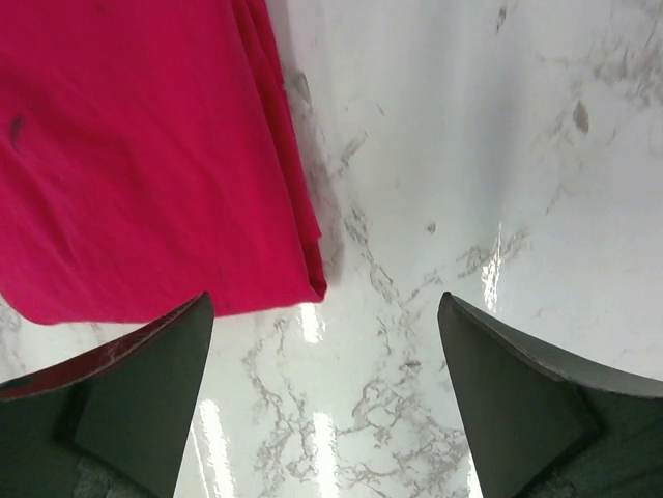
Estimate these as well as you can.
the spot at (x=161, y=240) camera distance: 0.219 m.
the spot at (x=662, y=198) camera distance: 0.177 m.
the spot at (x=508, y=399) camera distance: 0.093 m.
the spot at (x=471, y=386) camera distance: 0.117 m.
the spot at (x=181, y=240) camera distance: 0.217 m.
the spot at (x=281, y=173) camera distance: 0.190 m.
